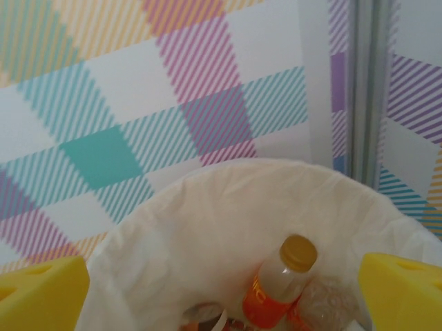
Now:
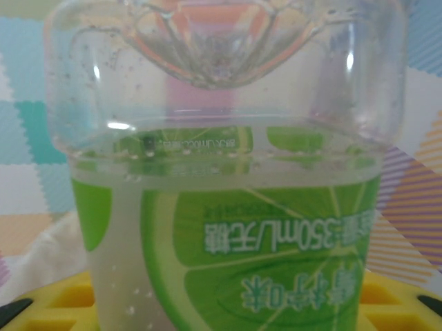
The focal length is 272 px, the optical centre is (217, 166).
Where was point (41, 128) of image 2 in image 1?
[84, 160]
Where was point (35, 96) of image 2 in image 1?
[70, 136]
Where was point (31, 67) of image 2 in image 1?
[58, 113]
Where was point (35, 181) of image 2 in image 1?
[97, 205]
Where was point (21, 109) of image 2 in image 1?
[64, 150]
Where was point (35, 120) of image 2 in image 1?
[78, 155]
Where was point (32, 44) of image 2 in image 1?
[52, 94]
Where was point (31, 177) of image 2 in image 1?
[93, 202]
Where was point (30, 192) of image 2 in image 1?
[97, 214]
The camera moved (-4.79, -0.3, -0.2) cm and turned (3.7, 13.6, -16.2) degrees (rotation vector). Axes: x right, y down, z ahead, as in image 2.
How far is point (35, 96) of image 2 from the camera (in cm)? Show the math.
In image 1: (70, 136)
Lens distortion: small
With the camera's turn undone = (70, 136) rotated by (-3.7, -13.6, 16.2) degrees = (-9, 94)
Disparity in x = -9 - 35 = -44 px
Pixels from centre = -9 - 217 = -226 px
Depth = (focal length * move right - pixels from centre * move ahead) / disparity = (272 * (-4.79) - (-226) * (-0.2)) / (-44) = (-1302.88 - 45.2) / (-44) = -1348.08 / (-44) = 30.6 cm
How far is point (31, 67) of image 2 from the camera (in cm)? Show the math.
In image 1: (58, 113)
Lens distortion: small
With the camera's turn undone = (58, 113) rotated by (-3.7, -13.6, 16.2) degrees = (-15, 64)
Disparity in x = -15 - 31 = -46 px
Pixels from centre = -15 - 217 = -232 px
Depth = (focal length * move right - pixels from centre * move ahead) / disparity = (272 * (-4.79) - (-232) * (-0.2)) / (-46) = (-1302.88 - 46.4) / (-46) = -1349.28 / (-46) = 29.3 cm
